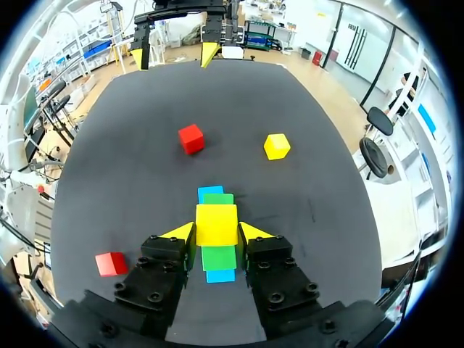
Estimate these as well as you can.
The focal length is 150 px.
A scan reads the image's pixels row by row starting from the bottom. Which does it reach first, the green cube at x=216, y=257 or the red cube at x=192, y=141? The green cube
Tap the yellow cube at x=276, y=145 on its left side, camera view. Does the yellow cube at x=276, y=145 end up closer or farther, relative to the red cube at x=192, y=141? Farther
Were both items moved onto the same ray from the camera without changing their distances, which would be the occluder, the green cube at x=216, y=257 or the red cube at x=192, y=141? The green cube
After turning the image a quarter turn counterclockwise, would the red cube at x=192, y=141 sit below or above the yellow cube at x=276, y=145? Below
